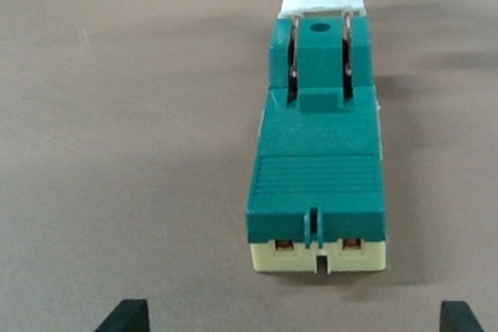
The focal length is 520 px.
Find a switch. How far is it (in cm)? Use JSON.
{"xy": [318, 151], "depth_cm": 17.5}
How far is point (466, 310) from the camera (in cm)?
14.2
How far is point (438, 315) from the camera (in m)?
0.16
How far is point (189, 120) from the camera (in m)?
0.25
